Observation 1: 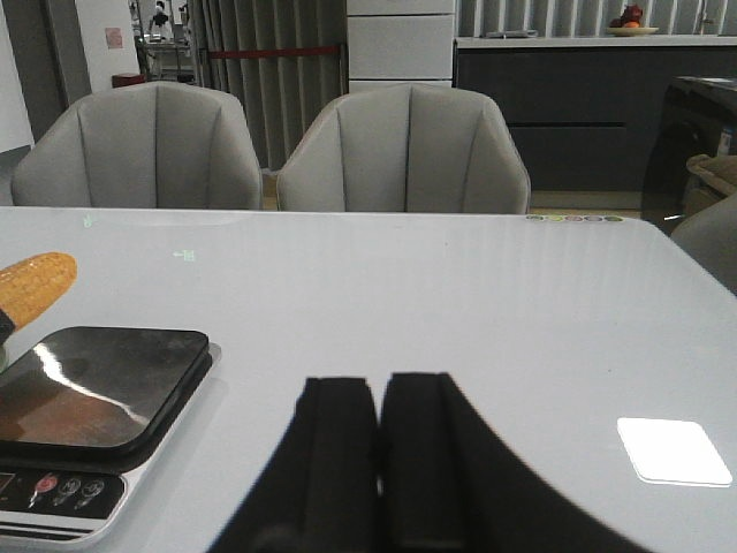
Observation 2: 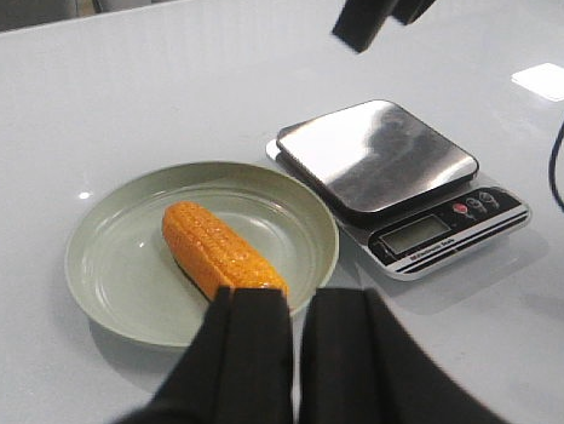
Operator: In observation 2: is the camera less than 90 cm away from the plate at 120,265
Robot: yes
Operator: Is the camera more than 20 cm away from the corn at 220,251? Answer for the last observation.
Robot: yes
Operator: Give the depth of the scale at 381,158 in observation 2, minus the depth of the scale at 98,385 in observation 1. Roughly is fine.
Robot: 11 cm
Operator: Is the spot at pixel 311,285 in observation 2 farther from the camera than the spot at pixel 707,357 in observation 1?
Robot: no
